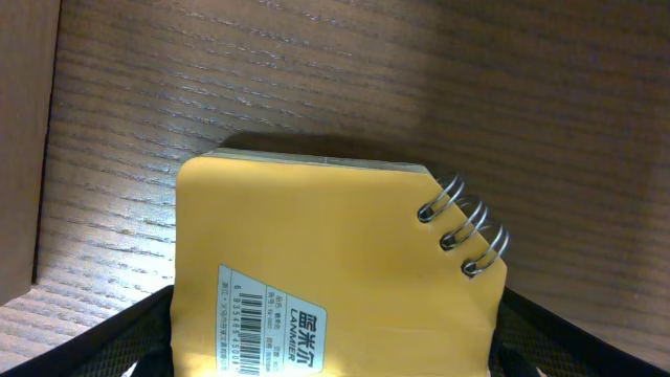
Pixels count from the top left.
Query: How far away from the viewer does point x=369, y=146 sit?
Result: 9.3 cm.
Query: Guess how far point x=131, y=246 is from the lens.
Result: 9.6 cm, roughly.
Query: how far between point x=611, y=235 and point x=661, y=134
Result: Roughly 3.1 cm.
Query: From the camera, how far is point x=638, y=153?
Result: Around 9.5 cm.
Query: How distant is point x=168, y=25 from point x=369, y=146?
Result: The distance is about 6.1 cm.
